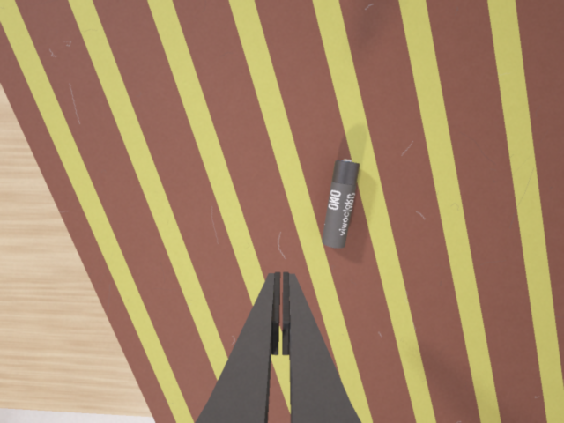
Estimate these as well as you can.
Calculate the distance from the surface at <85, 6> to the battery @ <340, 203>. The surface at <85, 6> and the battery @ <340, 203> are 7.2 in apart.
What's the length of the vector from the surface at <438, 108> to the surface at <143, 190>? The vector from the surface at <438, 108> to the surface at <143, 190> has a length of 7.3 in.
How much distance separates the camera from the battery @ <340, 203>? The depth of the battery @ <340, 203> is 5.6 in.
